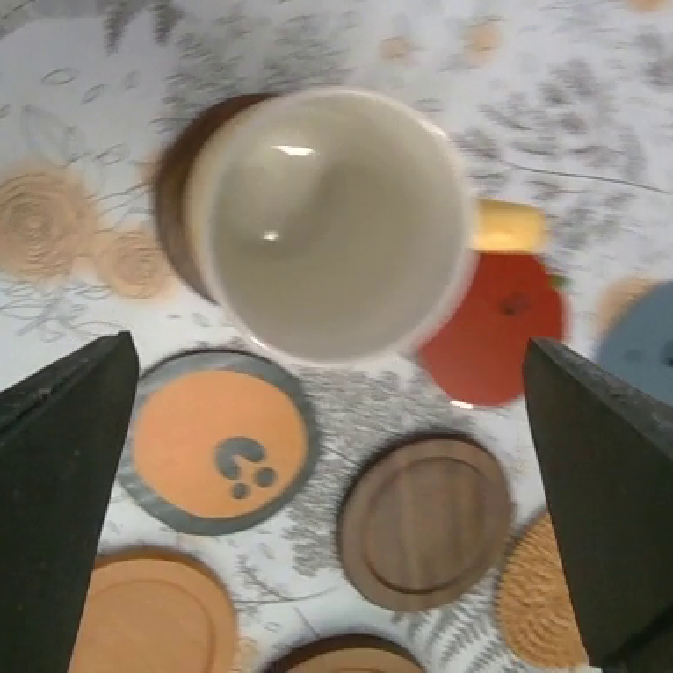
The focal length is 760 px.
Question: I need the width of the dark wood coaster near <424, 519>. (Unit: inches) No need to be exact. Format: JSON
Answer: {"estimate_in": 3}

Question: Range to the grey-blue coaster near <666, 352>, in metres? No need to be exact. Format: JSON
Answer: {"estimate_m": 0.39}

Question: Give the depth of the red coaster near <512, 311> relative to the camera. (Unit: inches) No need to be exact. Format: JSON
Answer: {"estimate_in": 14}

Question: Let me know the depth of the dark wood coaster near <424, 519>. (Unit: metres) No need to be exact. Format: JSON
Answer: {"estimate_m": 0.36}

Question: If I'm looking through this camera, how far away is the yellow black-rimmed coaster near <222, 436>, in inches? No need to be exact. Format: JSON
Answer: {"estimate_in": 13}

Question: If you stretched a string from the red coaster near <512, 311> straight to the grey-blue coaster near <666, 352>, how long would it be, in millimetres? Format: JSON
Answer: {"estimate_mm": 97}

